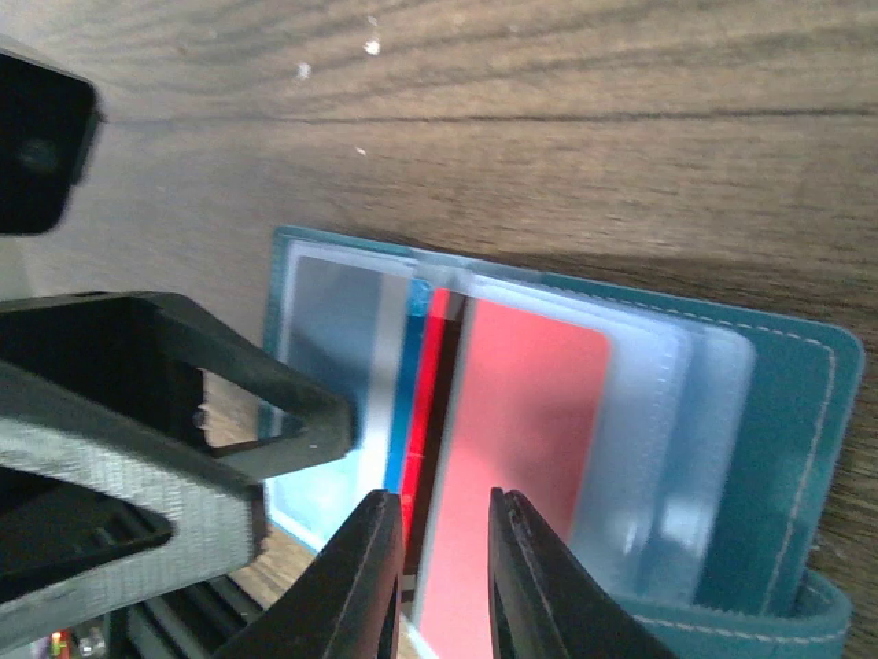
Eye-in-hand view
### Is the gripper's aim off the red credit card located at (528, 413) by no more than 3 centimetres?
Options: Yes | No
Yes

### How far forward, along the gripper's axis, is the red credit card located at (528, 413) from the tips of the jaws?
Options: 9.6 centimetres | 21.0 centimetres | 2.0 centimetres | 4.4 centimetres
2.0 centimetres

